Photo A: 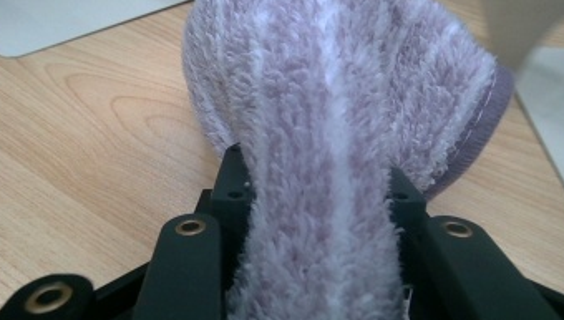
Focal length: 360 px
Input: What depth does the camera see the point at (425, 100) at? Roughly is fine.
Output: Judging by eye, the point at (425, 100) is 0.10 m from the camera.
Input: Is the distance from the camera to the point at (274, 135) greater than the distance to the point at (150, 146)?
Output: No
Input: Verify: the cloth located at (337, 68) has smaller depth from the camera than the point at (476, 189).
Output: Yes
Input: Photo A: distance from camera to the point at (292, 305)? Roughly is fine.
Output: The scene depth at the point at (292, 305) is 0.06 m.
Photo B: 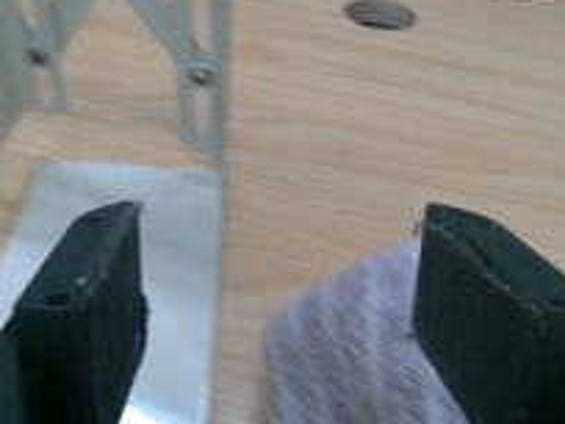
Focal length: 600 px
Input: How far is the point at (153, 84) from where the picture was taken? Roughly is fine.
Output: Measured from the camera, the point at (153, 84) is 0.33 m away.
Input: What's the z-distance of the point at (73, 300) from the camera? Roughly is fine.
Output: The point at (73, 300) sits 0.07 m from the camera.
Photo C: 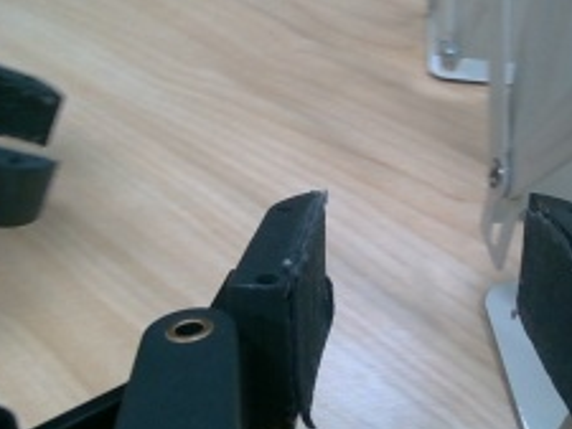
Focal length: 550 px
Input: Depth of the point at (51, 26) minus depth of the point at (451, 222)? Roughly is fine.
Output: The extra depth of the point at (51, 26) over the point at (451, 222) is 0.13 m.
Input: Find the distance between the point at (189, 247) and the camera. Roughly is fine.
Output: Measured from the camera, the point at (189, 247) is 0.20 m away.
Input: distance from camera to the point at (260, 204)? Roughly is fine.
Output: The distance from the camera to the point at (260, 204) comes out to 0.22 m.
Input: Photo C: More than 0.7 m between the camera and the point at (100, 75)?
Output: No
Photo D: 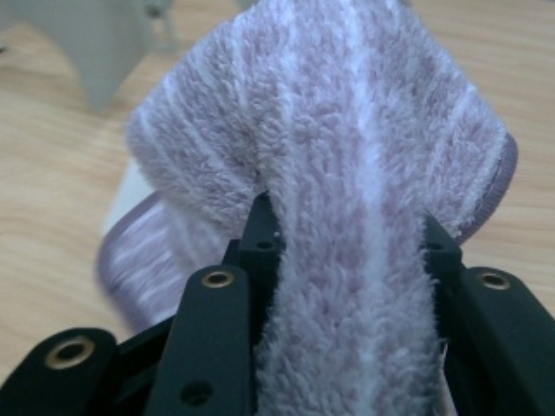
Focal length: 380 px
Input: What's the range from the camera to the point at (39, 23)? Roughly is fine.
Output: The z-distance from the camera to the point at (39, 23) is 0.23 m.
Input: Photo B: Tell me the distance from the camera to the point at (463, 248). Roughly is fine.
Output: Measured from the camera, the point at (463, 248) is 0.09 m away.
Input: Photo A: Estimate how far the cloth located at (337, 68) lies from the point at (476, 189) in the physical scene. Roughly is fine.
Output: The estimated distance from the cloth located at (337, 68) to the point at (476, 189) is 0.10 m.
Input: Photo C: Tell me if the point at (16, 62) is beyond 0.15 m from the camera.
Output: Yes
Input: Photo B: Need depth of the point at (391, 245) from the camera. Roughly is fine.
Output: The point at (391, 245) has a depth from the camera of 0.26 m.
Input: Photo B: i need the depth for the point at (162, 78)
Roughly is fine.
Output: From the lens, the point at (162, 78) is about 0.34 m away.
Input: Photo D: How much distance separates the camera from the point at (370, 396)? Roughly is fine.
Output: From where the picture was taken, the point at (370, 396) is about 0.06 m away.
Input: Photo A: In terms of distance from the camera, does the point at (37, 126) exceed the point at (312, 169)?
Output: Yes
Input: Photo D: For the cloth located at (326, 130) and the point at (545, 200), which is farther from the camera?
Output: Between the cloth located at (326, 130) and the point at (545, 200), the object deeper in the scene is the point at (545, 200).
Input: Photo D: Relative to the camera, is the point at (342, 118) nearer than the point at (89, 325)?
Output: Yes
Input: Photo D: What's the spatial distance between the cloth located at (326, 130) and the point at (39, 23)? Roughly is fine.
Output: The estimated distance from the point at (39, 23) to the cloth located at (326, 130) is 0.23 m.
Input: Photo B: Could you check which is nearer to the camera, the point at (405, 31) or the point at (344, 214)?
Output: The nearer to the camera, of the point at (405, 31) and the point at (344, 214), is the point at (344, 214).
